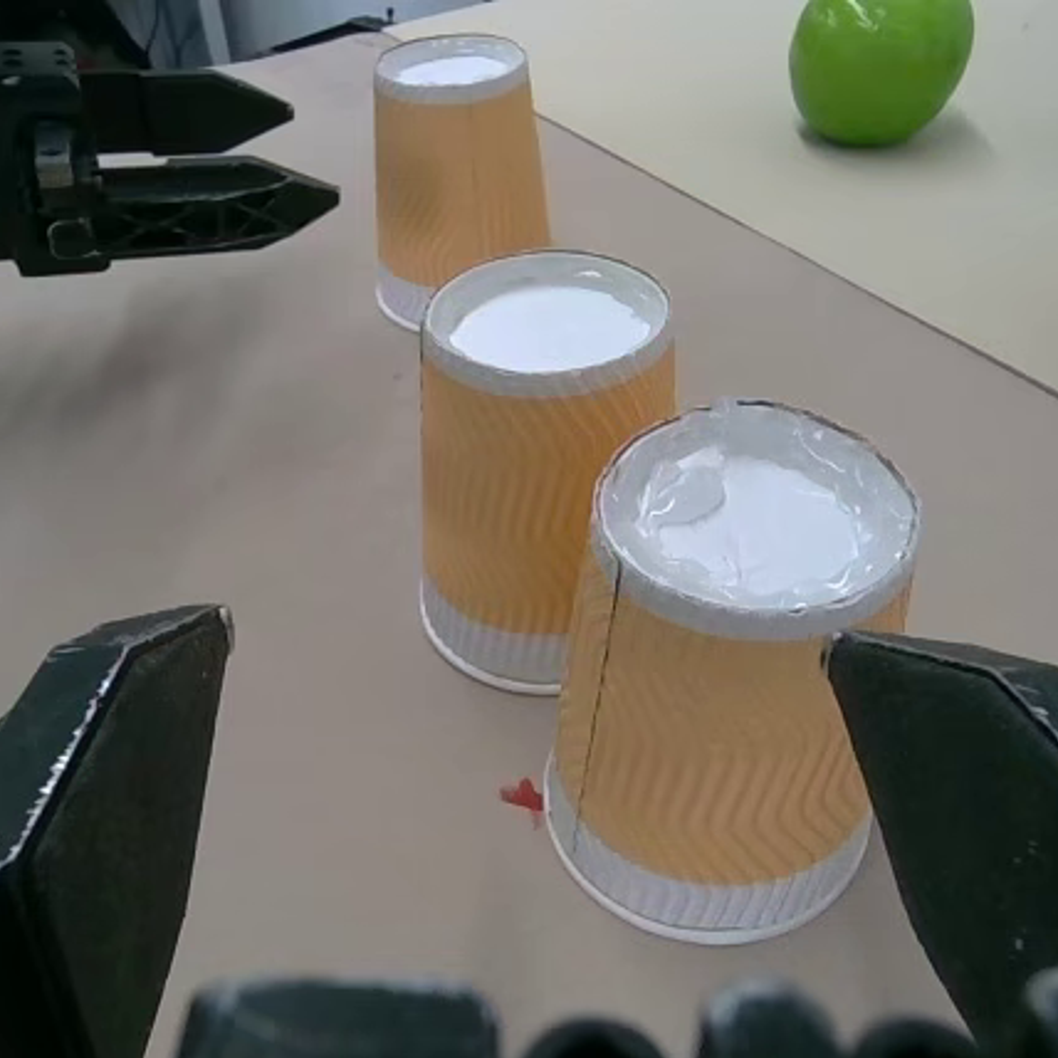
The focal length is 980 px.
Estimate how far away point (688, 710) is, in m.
0.167
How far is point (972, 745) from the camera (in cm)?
7.7
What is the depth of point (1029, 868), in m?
0.070
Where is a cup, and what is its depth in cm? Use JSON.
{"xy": [755, 530], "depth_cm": 16.3}
